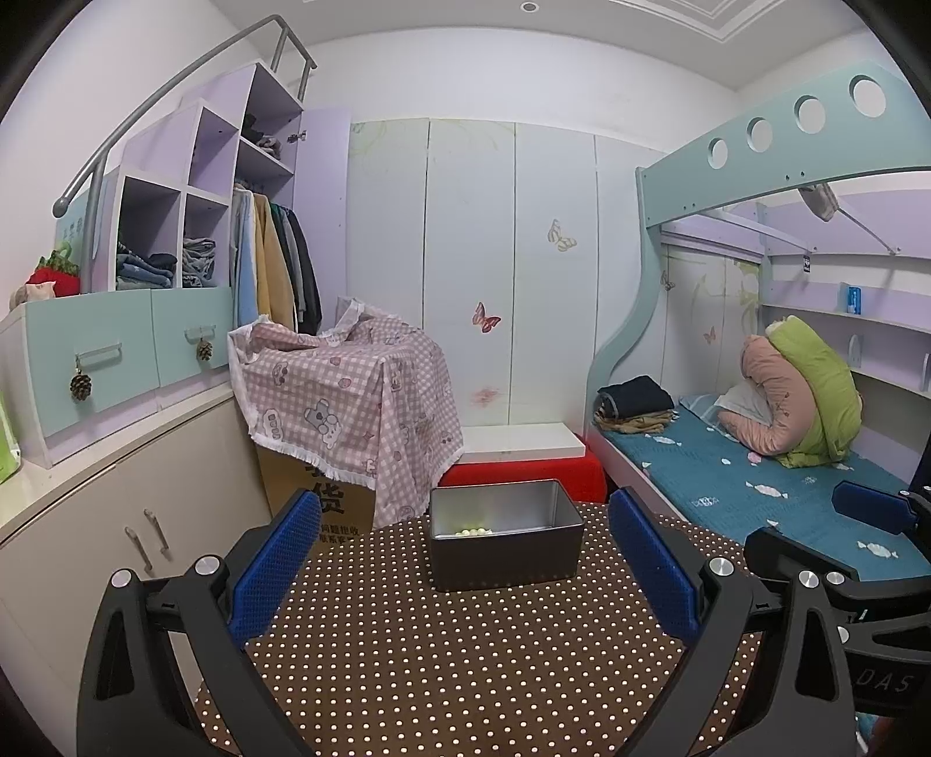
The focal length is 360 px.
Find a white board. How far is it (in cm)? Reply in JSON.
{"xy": [470, 174], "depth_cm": 143.5}
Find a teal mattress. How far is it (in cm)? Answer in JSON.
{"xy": [732, 492], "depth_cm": 89.3}
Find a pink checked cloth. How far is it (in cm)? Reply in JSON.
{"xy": [356, 400], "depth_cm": 84.2}
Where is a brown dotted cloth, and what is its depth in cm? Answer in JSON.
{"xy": [376, 663], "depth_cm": 22.3}
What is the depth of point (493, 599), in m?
0.300
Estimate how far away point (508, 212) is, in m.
1.487
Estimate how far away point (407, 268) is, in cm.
152.7
